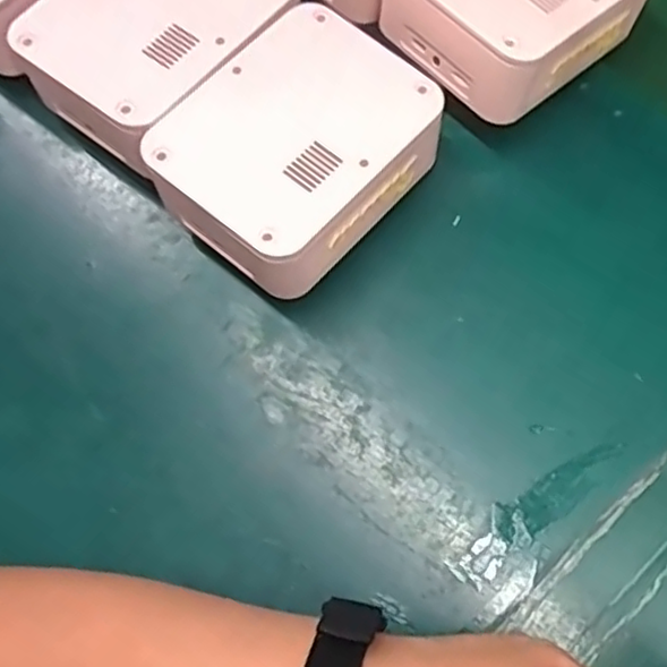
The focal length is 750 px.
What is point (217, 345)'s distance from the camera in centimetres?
40.4

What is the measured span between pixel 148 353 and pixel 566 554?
23.7cm

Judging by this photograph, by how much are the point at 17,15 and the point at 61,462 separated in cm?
22.7

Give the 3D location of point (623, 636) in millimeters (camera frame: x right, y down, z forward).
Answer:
(135, 142, 329)

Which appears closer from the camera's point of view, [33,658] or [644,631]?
[33,658]

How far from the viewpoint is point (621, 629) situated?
331 mm

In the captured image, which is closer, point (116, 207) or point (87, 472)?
point (87, 472)

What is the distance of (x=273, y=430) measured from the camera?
0.385 meters

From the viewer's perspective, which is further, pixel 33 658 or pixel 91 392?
pixel 91 392

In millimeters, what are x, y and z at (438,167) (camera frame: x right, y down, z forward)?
(58, -89, 416)

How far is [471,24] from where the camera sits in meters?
0.370

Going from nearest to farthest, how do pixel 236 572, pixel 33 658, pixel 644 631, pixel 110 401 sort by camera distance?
pixel 33 658 → pixel 644 631 → pixel 236 572 → pixel 110 401

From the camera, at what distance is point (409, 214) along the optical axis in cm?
41.0

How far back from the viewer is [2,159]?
47.5 centimetres

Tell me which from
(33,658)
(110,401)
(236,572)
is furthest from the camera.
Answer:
(110,401)

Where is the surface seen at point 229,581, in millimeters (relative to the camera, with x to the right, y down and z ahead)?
(-50, 121, 363)

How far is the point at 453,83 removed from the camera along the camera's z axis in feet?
1.310

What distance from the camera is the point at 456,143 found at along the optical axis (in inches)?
16.49

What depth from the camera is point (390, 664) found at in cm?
27.3

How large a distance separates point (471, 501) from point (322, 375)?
0.100m

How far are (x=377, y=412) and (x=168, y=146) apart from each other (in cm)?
16.2

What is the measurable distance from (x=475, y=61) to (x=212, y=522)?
26.0 cm

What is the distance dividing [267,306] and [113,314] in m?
0.083
